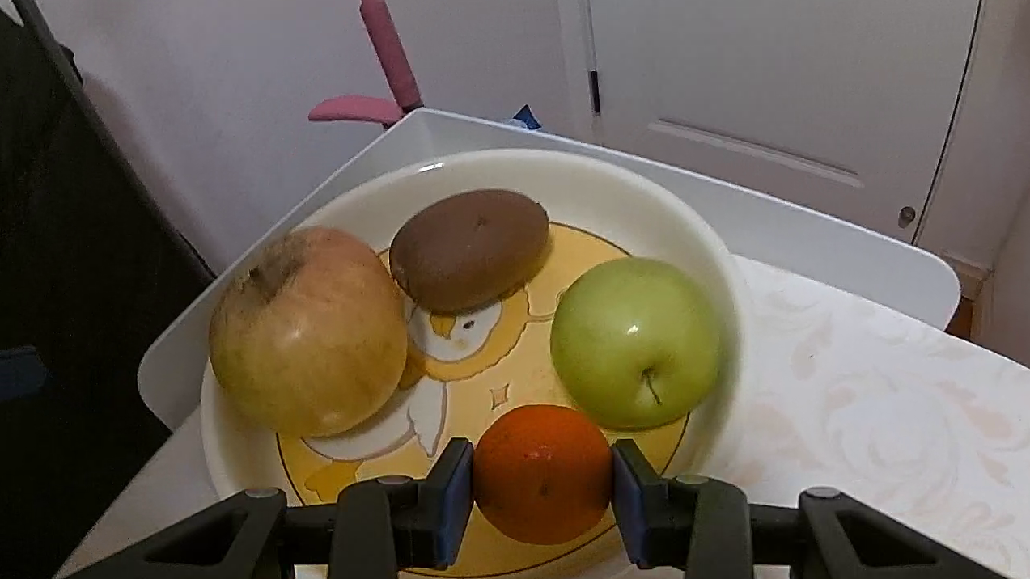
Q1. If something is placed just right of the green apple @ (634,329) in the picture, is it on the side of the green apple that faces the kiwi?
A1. no

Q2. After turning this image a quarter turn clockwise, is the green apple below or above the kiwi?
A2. below

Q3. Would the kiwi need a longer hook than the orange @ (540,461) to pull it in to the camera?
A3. yes

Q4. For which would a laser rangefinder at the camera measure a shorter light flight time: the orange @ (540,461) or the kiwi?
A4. the orange

